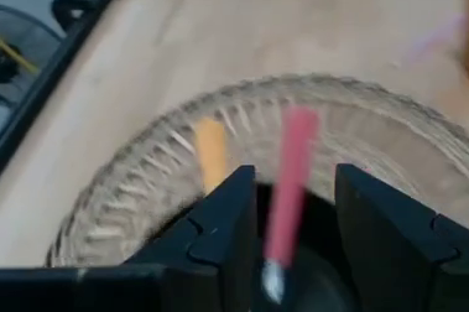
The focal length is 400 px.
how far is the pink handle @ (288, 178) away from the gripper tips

13.9 cm from the fingertips.

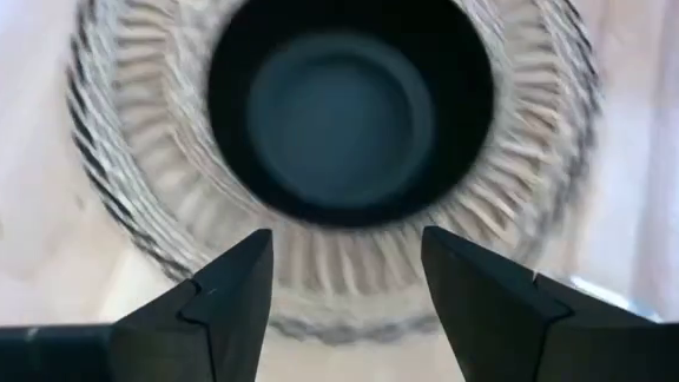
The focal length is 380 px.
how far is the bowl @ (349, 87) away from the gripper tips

17.4 cm from the fingertips.

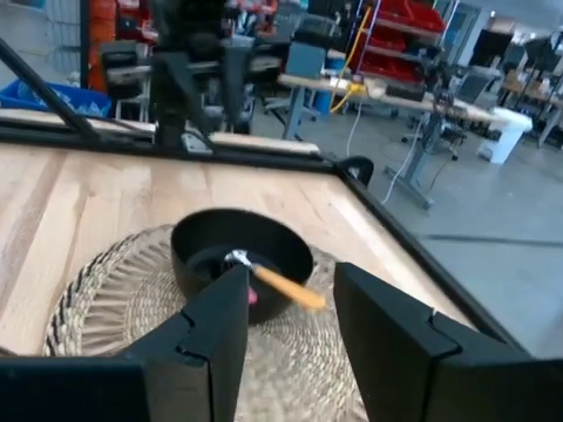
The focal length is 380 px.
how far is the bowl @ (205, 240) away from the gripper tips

37.6 cm from the fingertips.

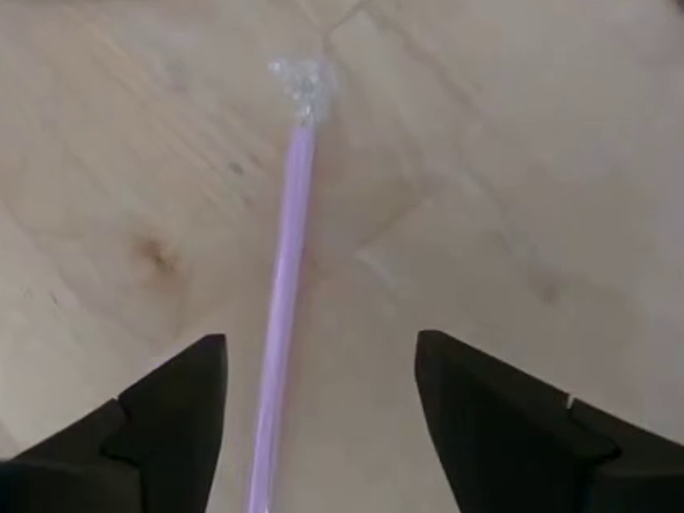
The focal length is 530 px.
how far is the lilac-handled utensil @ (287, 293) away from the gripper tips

2.9 cm from the fingertips.

